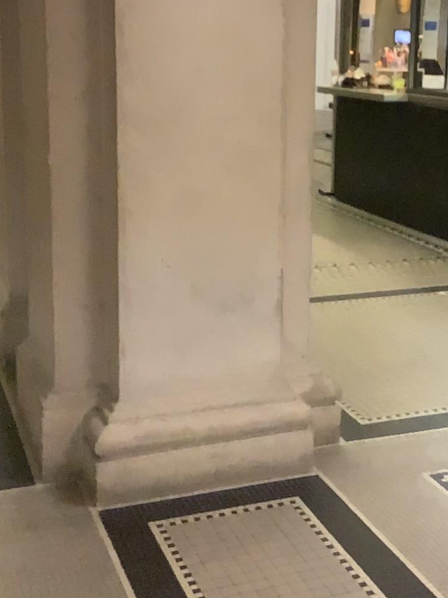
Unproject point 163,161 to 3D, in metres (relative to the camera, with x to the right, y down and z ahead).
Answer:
(-0.18, -0.41, 2.91)

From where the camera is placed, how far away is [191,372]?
310 centimetres

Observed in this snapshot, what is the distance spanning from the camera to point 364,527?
2.85 m

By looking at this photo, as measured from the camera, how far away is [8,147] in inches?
152

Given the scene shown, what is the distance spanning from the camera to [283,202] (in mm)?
3222

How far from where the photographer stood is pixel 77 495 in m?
3.06

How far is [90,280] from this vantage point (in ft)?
10.2

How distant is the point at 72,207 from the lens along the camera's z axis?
3.04m

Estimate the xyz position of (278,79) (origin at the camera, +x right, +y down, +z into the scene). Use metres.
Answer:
(0.17, -0.70, 3.05)

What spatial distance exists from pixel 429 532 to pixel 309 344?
3.46ft

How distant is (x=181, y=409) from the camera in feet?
10.1

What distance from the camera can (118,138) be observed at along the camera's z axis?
2868mm

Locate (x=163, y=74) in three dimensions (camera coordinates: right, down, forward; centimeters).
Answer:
(-18, -66, 284)

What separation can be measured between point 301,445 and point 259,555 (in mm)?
569
